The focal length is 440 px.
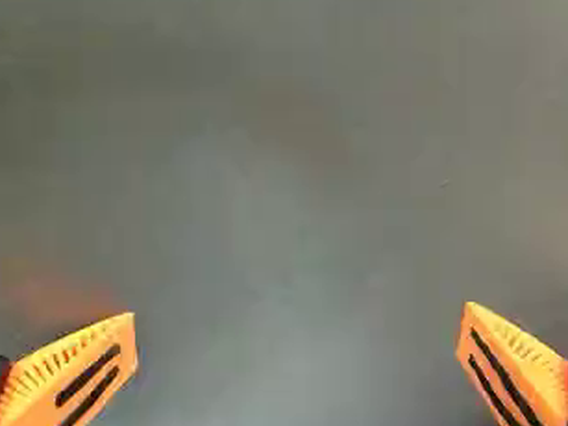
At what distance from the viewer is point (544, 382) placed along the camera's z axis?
0.131m

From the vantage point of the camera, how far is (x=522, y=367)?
0.134 meters

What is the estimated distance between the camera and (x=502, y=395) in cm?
14.5

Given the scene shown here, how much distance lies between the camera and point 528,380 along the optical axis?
0.425 ft
